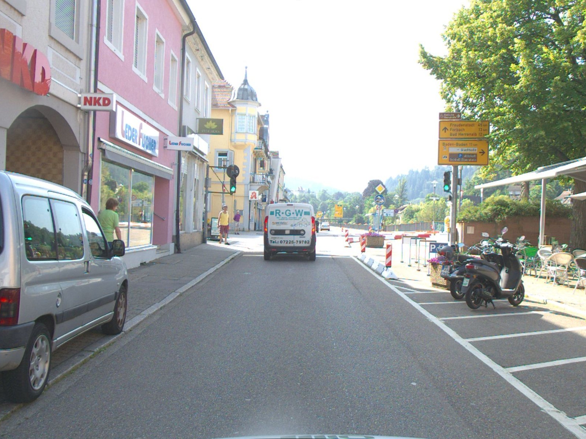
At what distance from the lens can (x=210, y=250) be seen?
73.9 feet

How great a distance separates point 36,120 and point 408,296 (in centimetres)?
778

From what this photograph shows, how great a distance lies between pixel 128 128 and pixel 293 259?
7685 millimetres

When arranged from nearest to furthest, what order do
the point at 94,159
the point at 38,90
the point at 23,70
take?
the point at 23,70, the point at 38,90, the point at 94,159

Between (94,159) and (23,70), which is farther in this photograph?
(94,159)

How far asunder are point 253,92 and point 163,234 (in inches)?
1372

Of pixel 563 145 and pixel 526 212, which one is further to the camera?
pixel 526 212

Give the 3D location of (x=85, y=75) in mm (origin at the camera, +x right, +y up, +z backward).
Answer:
(-3983, 2644, -11358)

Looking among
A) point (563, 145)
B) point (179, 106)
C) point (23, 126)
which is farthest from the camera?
point (563, 145)

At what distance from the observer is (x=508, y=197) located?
26.4 metres

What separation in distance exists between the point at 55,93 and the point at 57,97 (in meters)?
0.24

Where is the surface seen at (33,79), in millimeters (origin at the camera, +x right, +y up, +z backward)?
(-3822, 1964, -8719)

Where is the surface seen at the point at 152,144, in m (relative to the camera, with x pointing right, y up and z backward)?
(-3.86, 1.97, -16.26)

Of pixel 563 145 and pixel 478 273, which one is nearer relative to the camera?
pixel 478 273

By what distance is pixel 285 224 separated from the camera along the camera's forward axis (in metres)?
19.2

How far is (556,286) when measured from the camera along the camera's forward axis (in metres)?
14.0

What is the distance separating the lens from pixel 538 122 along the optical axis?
19915 millimetres

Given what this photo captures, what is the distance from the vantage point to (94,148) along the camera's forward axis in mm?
11824

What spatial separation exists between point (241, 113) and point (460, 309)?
44.0 metres

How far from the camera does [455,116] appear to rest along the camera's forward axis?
2636cm

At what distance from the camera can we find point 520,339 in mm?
7612

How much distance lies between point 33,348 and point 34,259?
0.66 metres

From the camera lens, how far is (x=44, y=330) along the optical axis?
4677 mm
